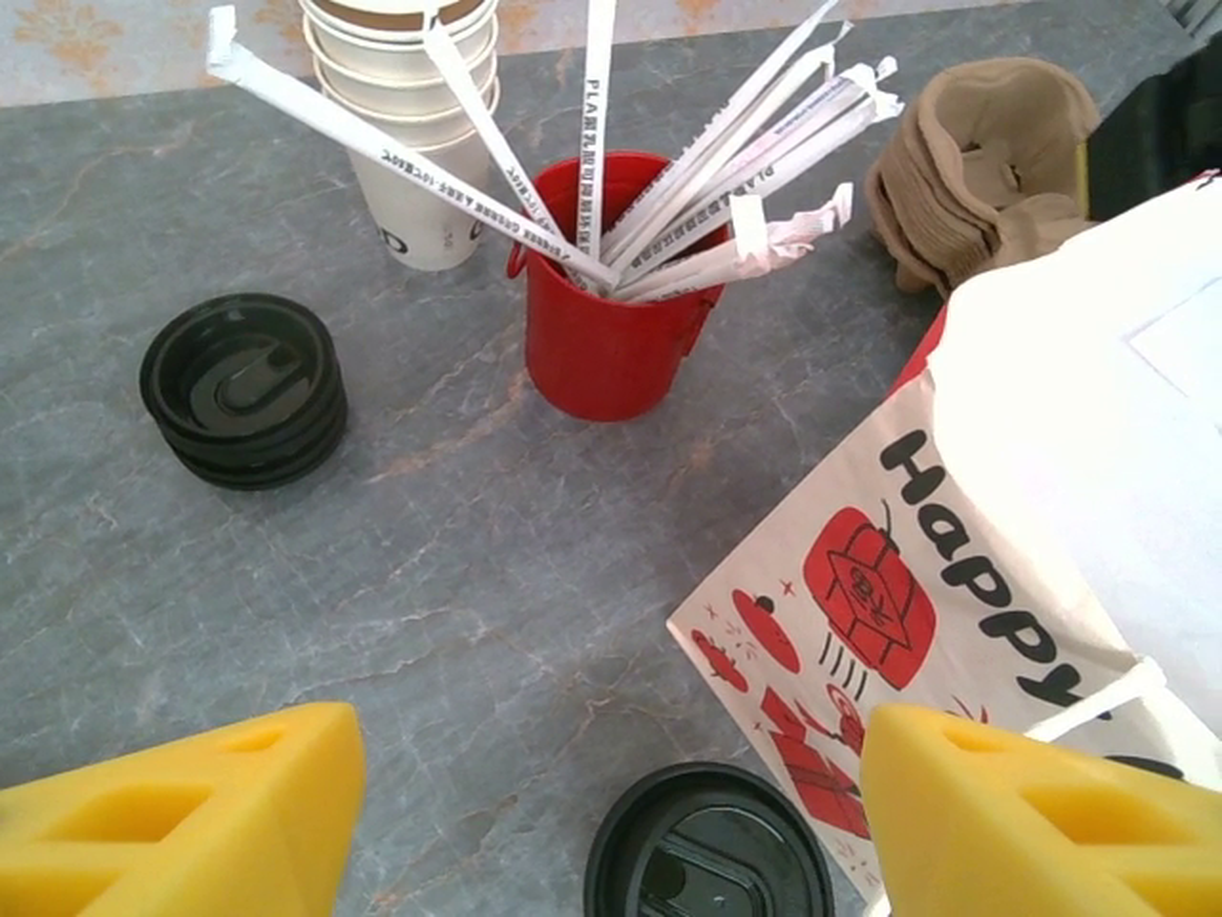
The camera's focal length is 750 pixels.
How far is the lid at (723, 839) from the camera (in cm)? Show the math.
Actual size: about 7.8 cm
Endpoints: (594, 839), (816, 839)
Apparent size = 816 - 594 = 222 px
Distance = focal length * actual size / apparent size = 750 * 7.8 / 222 = 26.4 cm
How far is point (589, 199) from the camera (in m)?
0.368
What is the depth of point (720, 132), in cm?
33.9
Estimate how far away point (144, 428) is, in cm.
40.5
